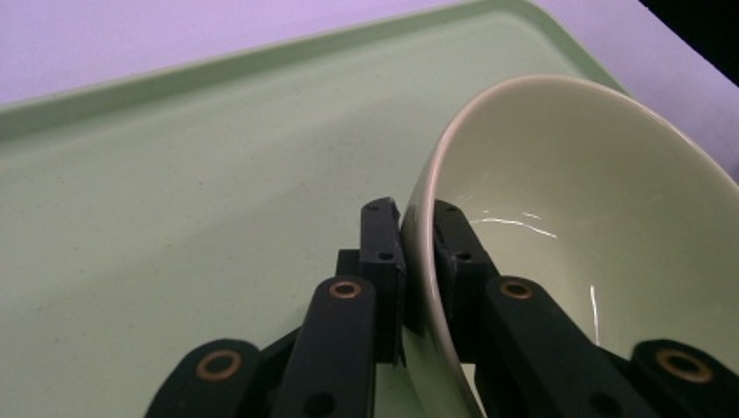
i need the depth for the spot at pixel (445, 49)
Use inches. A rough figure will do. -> 9 in
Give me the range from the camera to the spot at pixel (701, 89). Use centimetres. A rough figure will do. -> 32 cm
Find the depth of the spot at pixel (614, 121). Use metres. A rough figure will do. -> 0.10 m
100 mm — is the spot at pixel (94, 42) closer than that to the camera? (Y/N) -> N
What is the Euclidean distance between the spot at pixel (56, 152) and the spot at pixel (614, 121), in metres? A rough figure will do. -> 0.17 m
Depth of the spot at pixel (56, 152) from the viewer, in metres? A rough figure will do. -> 0.12 m
